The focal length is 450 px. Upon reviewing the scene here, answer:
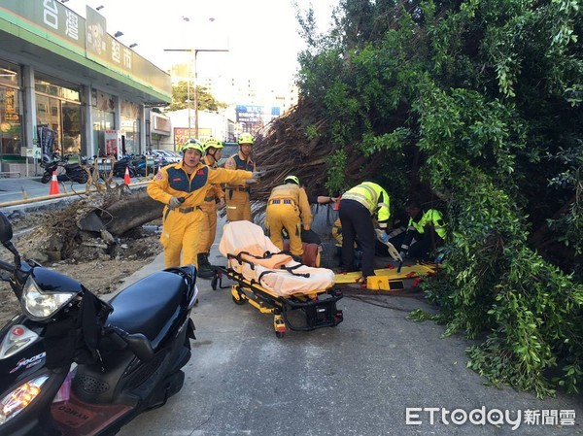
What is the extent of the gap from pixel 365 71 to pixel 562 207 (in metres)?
3.07

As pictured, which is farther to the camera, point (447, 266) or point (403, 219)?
point (403, 219)

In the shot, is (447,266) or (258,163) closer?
(447,266)

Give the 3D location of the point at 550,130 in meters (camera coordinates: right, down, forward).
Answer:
(2.43, -0.82, 4.25)

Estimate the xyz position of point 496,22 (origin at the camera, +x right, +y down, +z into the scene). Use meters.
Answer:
(2.09, -1.99, 4.62)

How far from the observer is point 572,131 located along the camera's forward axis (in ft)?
13.2

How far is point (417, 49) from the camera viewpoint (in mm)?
5539

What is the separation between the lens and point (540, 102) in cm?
427

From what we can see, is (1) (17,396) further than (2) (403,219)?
No

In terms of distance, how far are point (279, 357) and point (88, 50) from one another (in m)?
19.5

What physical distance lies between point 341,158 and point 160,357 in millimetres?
4229

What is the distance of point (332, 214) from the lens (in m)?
9.60

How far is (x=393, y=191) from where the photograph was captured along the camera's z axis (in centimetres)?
743

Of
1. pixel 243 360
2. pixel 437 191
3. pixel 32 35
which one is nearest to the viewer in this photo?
pixel 243 360

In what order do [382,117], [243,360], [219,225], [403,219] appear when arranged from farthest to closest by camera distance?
[219,225], [403,219], [382,117], [243,360]

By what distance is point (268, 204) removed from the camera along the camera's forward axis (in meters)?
6.11

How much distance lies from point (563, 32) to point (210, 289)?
4.54 metres

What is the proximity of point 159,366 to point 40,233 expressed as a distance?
18.1 feet

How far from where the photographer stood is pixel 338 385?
11.1 ft

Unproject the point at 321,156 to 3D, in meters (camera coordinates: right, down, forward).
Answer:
(0.47, -0.96, 7.11)

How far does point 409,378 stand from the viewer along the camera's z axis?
3.50 meters

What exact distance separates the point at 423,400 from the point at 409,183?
4.37 m

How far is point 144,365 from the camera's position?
8.87ft
